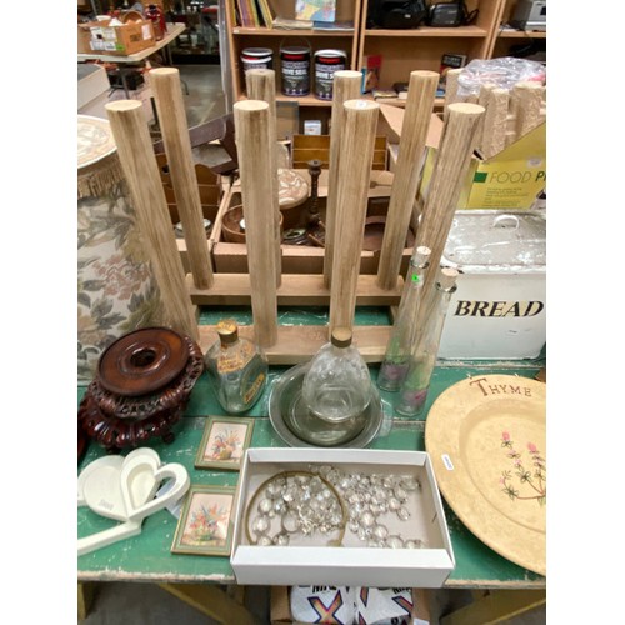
The actual length of the glass bottle near <426, 346> is close to 26.1 cm.
The maximum extent of the white cardboard box near <353, 550> is roughly 29.6 cm.
Of the white cardboard box near <353, 550> and the bread bin lid near <496, 241>, the shallower in depth is the white cardboard box.
